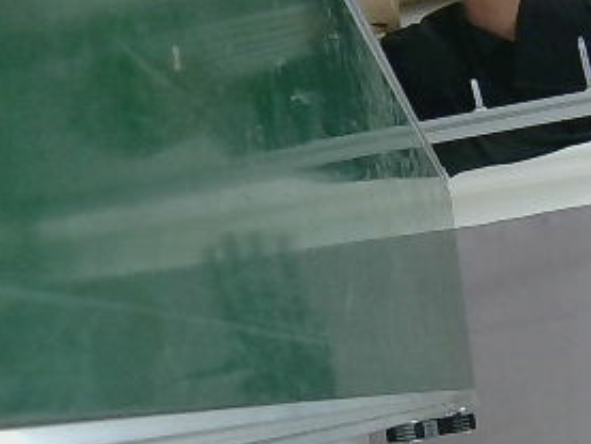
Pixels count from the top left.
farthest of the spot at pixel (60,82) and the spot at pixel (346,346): the spot at pixel (346,346)
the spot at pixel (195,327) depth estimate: 26.6 centimetres
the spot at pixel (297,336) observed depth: 37.7 centimetres
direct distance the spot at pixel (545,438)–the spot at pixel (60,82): 136.4 centimetres
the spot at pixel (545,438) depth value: 145.7 centimetres
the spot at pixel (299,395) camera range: 36.7 centimetres
